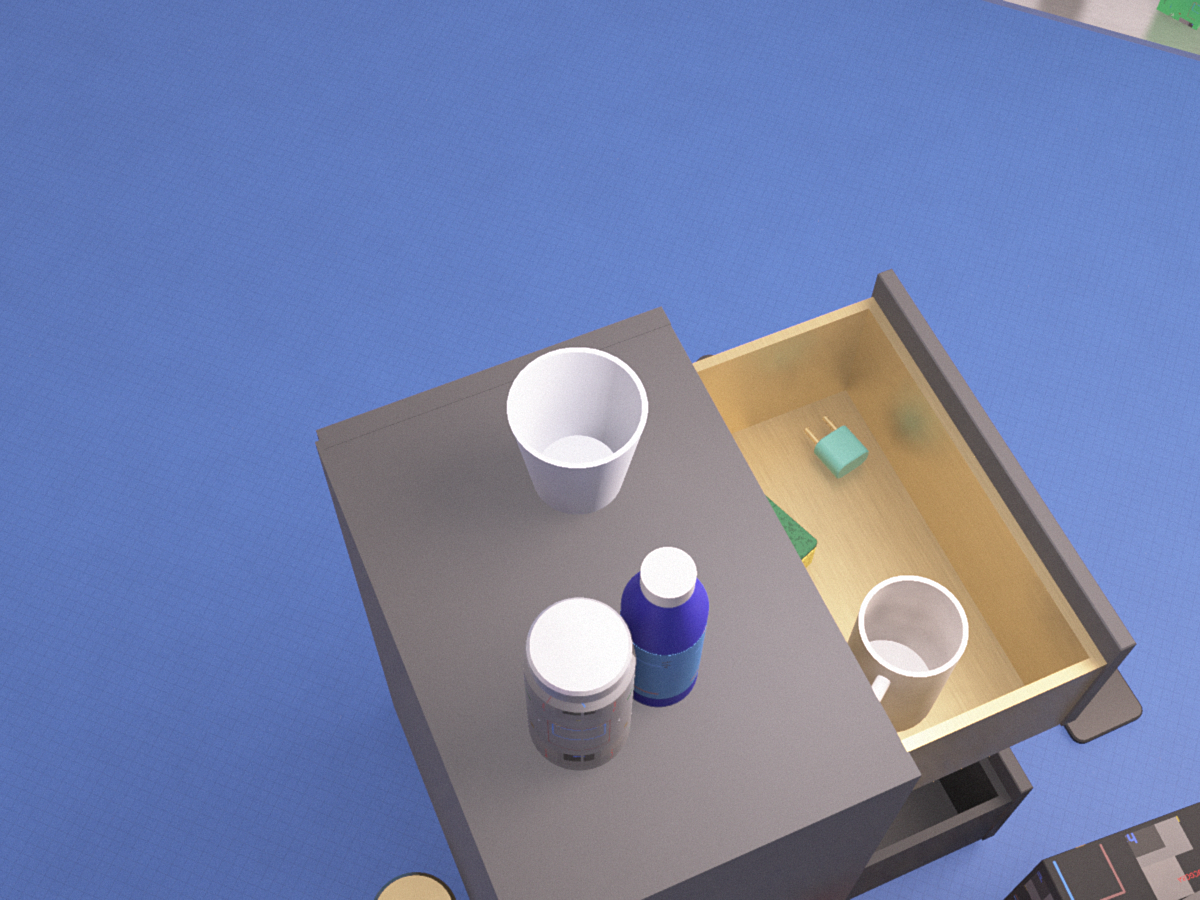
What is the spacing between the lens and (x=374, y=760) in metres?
1.451

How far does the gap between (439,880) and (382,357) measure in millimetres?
605

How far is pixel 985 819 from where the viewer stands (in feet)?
4.342

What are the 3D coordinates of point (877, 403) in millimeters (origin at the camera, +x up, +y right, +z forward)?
(36, 214, 1199)

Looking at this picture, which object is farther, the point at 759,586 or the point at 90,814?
the point at 90,814

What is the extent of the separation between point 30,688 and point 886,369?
34.36 inches

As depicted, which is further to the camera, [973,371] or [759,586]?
[973,371]

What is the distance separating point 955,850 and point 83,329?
3.443 ft

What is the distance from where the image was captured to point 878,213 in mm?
1777

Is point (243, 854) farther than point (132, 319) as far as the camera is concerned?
No

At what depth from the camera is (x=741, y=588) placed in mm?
988

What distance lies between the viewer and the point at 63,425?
162.7 centimetres

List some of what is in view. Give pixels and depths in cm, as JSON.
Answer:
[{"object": "mug", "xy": [910, 642], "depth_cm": 112.9}, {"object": "bottle", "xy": [665, 626], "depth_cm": 85.4}]

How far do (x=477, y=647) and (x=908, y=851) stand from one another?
0.514 meters

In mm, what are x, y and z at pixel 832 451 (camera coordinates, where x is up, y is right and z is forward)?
(-1, 180, 1199)

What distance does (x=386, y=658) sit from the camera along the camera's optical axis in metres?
1.208

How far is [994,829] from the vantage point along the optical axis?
4.513ft

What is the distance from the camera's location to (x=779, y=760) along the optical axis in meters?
0.932
